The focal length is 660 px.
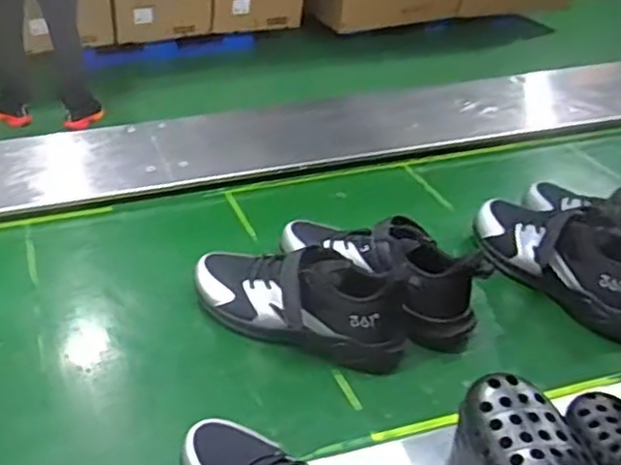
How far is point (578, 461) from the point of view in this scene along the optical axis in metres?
0.549

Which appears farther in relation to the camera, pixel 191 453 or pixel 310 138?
pixel 310 138

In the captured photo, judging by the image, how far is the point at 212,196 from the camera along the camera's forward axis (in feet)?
3.653

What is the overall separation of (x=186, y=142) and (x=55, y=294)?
0.427 meters

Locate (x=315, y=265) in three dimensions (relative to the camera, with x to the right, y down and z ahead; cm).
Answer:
(0.3, 4.1, 79.8)

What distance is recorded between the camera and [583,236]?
35.95 inches

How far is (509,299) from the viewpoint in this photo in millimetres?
970

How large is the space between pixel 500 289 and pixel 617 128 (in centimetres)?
60.8

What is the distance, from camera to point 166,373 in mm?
766

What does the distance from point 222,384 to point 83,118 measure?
2241 millimetres

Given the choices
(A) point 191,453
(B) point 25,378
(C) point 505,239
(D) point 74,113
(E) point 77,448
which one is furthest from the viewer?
(D) point 74,113

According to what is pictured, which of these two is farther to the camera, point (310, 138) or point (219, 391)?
point (310, 138)

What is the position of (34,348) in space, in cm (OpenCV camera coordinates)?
(-34.1, 14.4, 77.1)

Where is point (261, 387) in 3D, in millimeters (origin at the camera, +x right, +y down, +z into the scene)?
(-58, 181, 763)

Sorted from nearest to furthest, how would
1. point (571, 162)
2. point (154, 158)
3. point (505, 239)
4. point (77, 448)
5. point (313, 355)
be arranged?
point (77, 448)
point (313, 355)
point (505, 239)
point (154, 158)
point (571, 162)

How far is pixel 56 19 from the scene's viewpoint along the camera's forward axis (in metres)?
2.537

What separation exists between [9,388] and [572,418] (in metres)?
0.582

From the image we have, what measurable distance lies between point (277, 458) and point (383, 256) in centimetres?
34.5

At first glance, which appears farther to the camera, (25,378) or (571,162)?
(571,162)

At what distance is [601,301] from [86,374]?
63.5 cm

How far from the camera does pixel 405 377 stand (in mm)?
809

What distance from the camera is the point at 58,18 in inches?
99.87

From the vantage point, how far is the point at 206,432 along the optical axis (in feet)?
1.976
